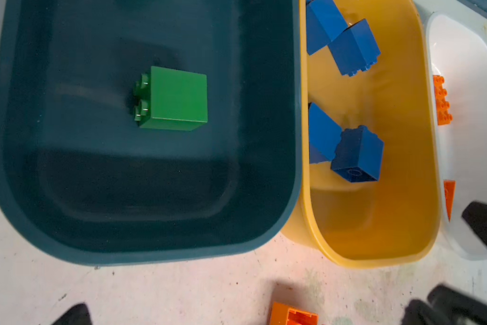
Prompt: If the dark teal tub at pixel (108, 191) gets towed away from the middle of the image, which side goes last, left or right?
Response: right

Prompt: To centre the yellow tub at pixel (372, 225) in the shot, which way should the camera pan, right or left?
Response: right

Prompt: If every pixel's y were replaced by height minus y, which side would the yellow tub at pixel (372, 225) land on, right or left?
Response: right

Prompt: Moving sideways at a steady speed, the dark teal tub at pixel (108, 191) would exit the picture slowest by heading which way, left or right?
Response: right

